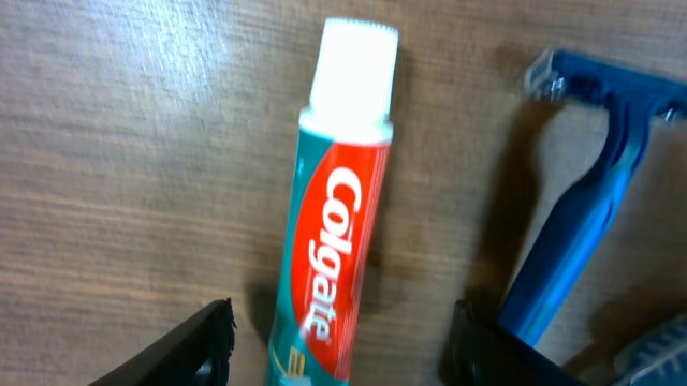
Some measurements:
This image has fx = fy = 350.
**Question:** How far off is the toothpaste seen at (338, 232) from the hand's fingertips (m)?
**Answer:** 0.029 metres

